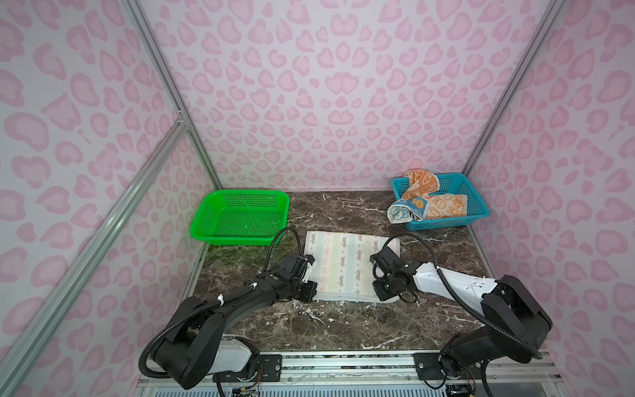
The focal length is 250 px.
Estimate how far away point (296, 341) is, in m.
0.799
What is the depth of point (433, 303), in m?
0.875
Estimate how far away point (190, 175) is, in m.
1.023
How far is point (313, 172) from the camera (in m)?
1.189
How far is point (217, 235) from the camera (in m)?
1.063
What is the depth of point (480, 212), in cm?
104.3
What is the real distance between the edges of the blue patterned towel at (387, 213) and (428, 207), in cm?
23.7
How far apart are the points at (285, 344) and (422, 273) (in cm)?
49.7
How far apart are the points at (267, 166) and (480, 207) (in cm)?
95.0
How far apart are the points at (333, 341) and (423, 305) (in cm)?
33.8
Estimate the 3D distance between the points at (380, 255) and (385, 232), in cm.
35.7
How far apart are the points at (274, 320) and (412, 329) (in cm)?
46.5
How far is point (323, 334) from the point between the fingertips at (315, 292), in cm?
13.4
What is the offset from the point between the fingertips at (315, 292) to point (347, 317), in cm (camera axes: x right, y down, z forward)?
11.0, 7.5, -2.6
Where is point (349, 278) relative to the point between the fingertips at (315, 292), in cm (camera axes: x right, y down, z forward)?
12.5, -3.5, 5.6
